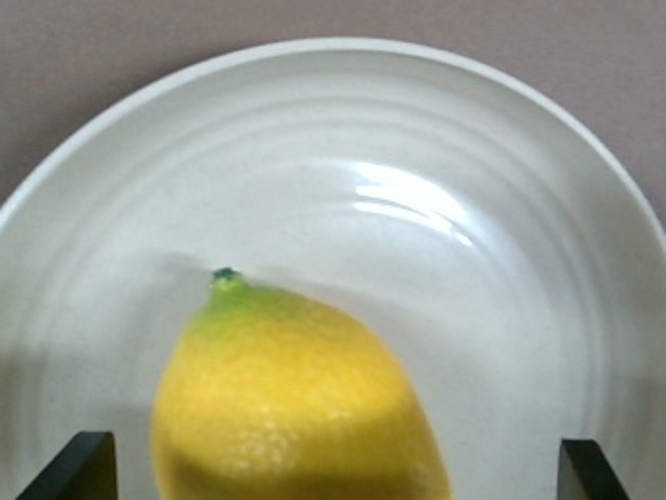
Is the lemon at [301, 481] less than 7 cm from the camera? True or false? false
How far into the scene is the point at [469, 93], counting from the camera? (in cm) 18.8 cm
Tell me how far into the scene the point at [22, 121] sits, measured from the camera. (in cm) 18.7 cm
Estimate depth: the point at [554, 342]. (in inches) 8.3 in
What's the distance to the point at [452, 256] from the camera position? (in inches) 8.1 in
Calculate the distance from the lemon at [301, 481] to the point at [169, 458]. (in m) 0.029 m
